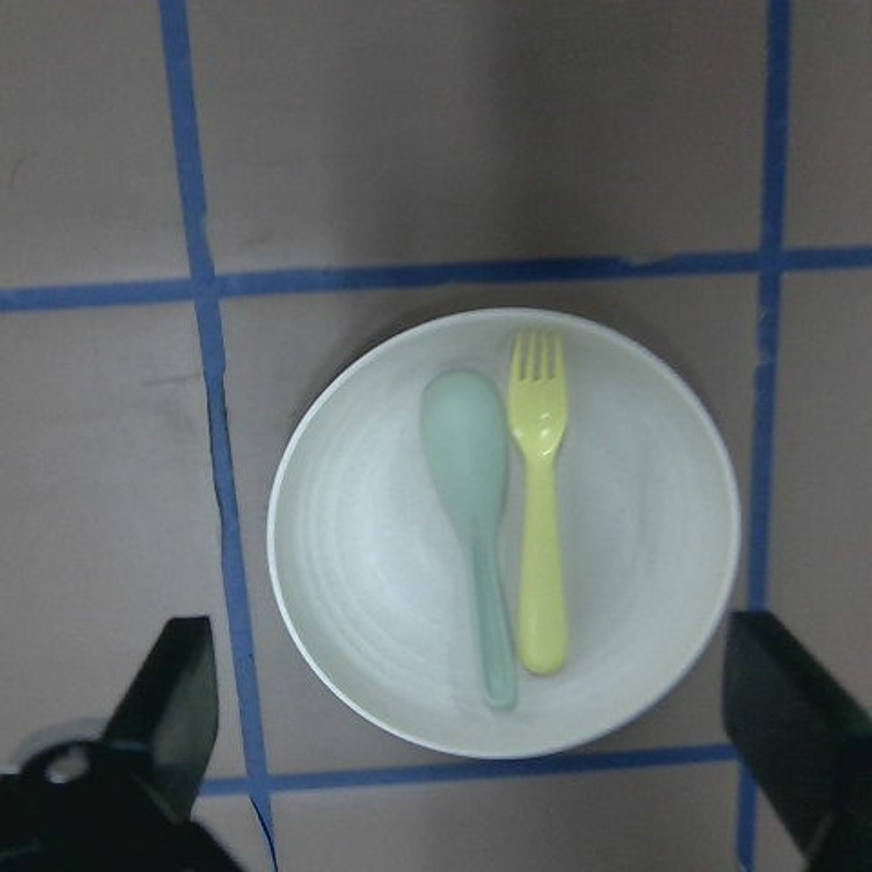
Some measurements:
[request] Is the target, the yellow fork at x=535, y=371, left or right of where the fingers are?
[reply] right
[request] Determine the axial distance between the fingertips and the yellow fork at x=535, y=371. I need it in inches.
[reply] 8.6
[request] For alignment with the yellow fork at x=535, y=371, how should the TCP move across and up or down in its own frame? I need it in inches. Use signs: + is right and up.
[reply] [1.5, 0.8]
